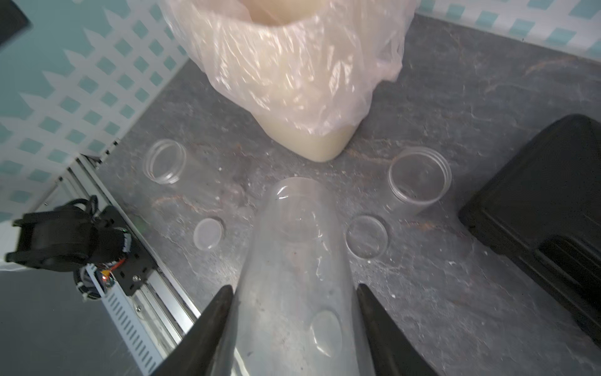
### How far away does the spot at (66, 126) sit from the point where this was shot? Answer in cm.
51.3

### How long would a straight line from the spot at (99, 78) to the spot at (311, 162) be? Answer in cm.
56.7

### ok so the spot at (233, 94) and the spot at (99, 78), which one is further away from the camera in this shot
spot at (99, 78)

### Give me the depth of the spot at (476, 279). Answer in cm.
29.3

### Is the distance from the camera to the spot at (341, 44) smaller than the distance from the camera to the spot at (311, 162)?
yep

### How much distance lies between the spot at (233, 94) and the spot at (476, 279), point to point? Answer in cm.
38.3

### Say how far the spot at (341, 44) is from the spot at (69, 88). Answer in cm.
66.3

